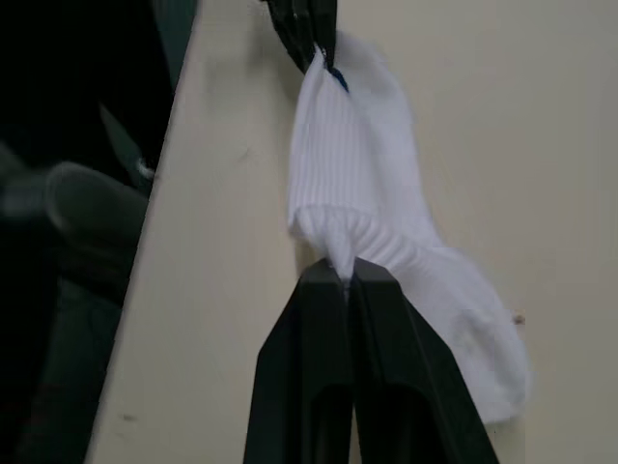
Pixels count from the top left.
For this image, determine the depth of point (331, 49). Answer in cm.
17.6 centimeters
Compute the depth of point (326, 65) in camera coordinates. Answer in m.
0.175 meters
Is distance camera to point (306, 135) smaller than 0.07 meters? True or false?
false
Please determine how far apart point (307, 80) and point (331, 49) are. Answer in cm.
3.0 centimeters
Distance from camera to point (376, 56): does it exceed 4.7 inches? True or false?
true
